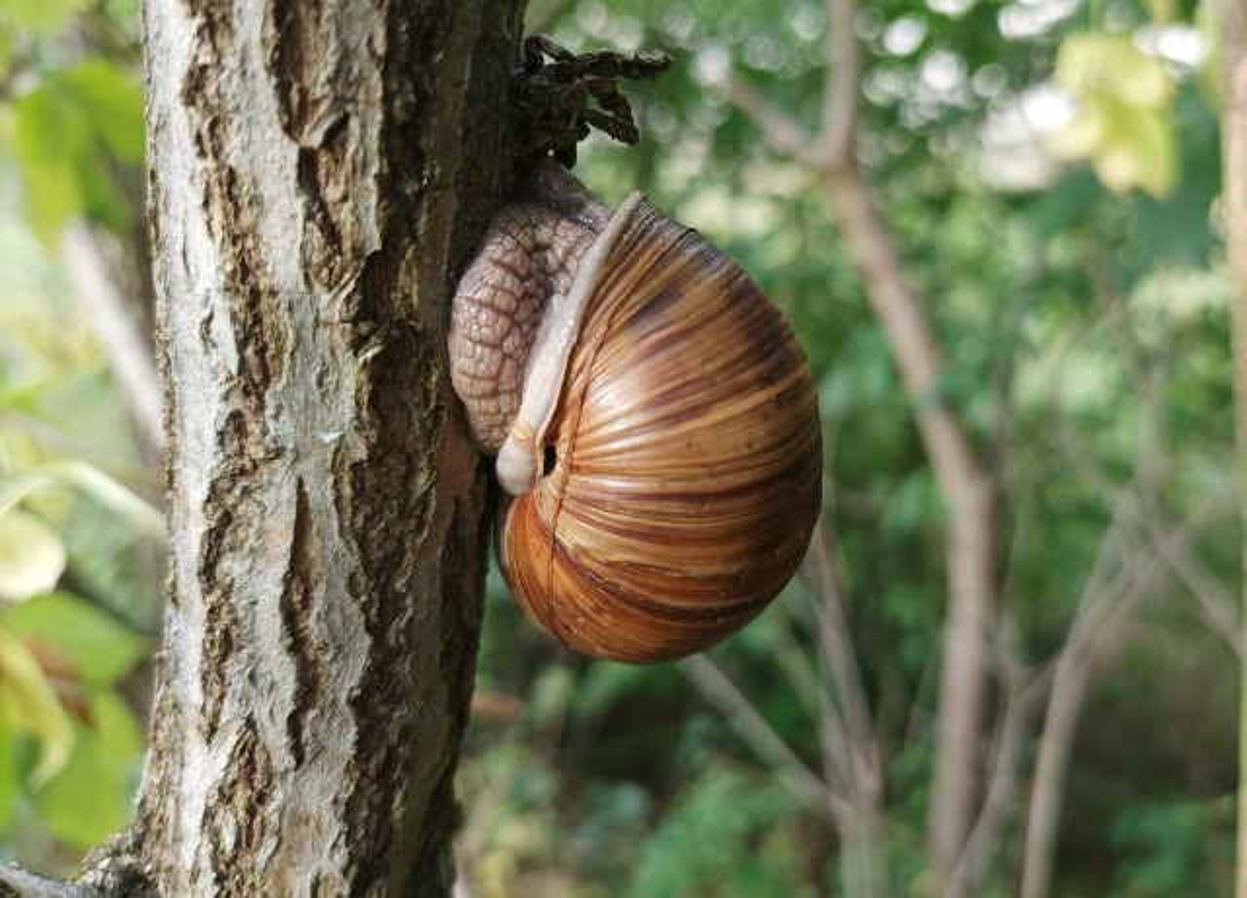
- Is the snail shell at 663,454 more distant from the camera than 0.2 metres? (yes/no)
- no
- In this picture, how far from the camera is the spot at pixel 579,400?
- 16 centimetres
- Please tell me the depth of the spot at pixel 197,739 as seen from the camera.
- 15 centimetres
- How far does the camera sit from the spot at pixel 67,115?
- 20 centimetres
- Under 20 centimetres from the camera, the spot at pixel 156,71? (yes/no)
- yes
